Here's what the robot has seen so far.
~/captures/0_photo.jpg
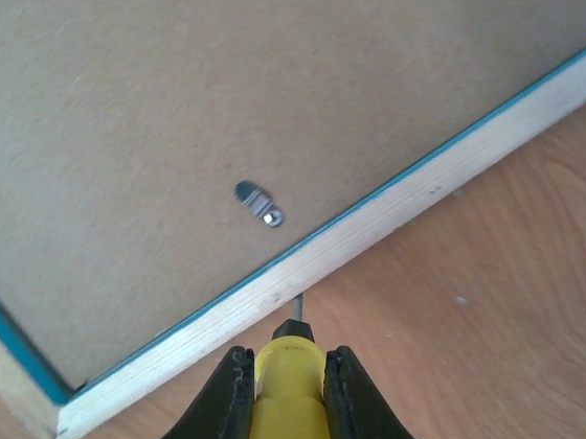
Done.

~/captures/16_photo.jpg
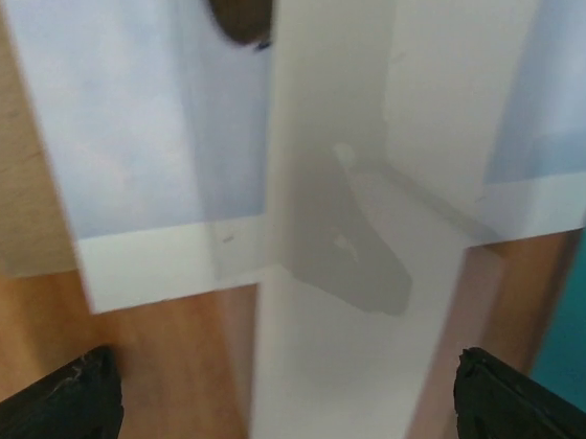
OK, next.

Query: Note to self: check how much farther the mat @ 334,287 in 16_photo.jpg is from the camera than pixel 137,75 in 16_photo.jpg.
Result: The mat @ 334,287 in 16_photo.jpg is 29 mm farther back.
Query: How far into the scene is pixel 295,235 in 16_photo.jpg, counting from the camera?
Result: I'd say 86 mm.
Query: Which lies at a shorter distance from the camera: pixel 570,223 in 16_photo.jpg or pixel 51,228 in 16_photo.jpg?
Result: I'd say pixel 51,228 in 16_photo.jpg.
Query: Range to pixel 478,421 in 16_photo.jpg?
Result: Depth: 83 mm.
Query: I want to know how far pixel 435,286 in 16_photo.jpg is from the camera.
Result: That's 104 mm.
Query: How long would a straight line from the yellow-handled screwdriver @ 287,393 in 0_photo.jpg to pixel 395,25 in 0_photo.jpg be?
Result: About 145 mm apart.
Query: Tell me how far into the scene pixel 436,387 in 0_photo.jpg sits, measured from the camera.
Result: Approximately 184 mm.
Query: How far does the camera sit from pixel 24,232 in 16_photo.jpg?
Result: It's 73 mm away.
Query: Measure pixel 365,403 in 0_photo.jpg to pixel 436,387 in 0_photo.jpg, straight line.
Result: The distance is about 141 mm.
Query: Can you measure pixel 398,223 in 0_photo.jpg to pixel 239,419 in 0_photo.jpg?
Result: Straight line: 124 mm.
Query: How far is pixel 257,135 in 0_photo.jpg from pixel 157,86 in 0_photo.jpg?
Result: Just about 43 mm.
